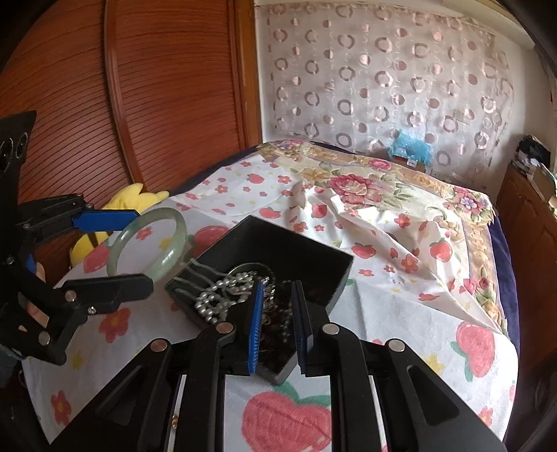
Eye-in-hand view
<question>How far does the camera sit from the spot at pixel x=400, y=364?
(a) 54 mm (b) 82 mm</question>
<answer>a</answer>
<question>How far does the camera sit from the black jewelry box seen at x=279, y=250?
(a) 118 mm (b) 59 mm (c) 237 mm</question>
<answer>c</answer>
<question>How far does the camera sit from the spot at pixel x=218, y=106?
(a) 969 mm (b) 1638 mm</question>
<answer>a</answer>
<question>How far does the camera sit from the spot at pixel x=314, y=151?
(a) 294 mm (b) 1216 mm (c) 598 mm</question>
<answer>b</answer>
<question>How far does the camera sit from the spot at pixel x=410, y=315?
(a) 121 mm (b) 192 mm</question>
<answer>b</answer>
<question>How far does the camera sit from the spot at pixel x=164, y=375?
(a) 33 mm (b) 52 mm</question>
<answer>b</answer>
